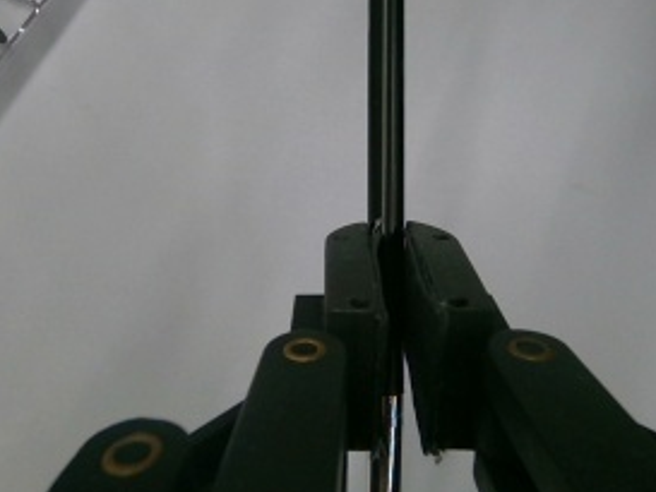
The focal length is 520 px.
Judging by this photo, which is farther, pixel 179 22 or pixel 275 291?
pixel 179 22

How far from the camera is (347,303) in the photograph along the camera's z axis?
7.6 cm

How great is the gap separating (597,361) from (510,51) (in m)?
0.13

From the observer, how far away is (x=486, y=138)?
20.2 cm

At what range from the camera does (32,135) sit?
20.9 centimetres

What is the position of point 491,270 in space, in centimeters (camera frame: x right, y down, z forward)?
(5.9, 0.9, 18.7)

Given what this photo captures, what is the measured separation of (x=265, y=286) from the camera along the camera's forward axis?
0.19 m

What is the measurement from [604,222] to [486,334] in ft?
0.46

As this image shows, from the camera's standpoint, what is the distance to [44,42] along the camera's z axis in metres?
0.22

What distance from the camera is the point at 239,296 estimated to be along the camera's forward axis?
18.7cm

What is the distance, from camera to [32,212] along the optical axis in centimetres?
19.9

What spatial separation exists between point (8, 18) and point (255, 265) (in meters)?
0.15

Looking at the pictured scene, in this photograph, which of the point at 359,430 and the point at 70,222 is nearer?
the point at 359,430

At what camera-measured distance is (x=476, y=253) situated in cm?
18.9

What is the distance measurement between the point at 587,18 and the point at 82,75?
0.701 ft

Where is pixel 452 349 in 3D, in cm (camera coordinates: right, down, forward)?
(1.8, 1.5, 7.6)

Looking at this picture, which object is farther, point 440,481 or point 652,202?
point 652,202

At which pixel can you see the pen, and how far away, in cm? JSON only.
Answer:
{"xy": [385, 94], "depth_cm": 9.0}
